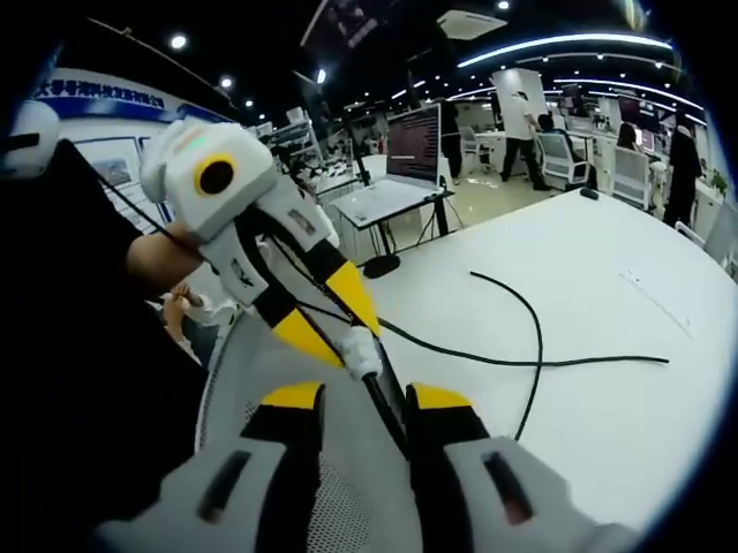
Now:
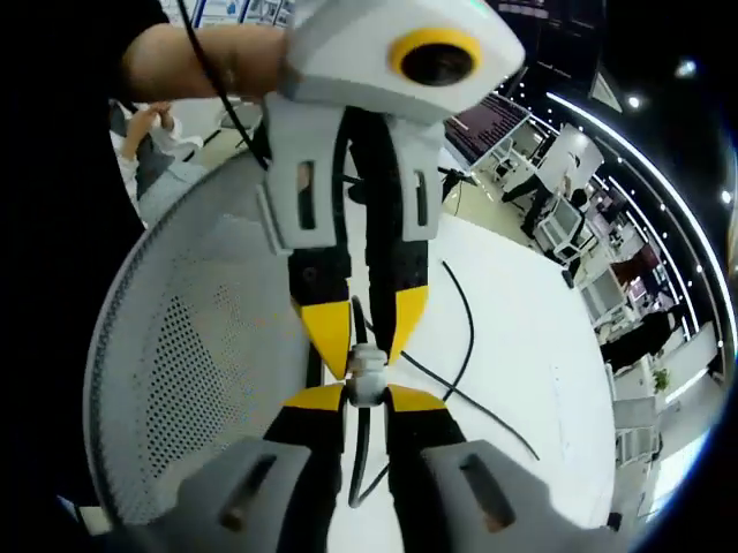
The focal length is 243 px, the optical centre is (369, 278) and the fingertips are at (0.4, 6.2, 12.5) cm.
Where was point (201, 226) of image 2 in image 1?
[247, 355]
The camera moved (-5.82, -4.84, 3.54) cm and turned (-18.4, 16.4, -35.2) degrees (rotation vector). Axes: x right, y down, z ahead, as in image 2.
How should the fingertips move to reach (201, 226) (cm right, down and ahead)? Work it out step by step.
Match in image 1: (247, 355)
Lens distortion: too large to triangulate
Depth by eye ~ 13.1 cm
Right of the camera ~ -11.2 cm
Down from the camera ~ -3.5 cm
From the fingertips = (right, down, depth) - fingertips = (-11.2, -3.5, 13.1) - (0.4, 6.2, 12.5) = (-11.6, -9.7, 0.6) cm
Between the fingers? no
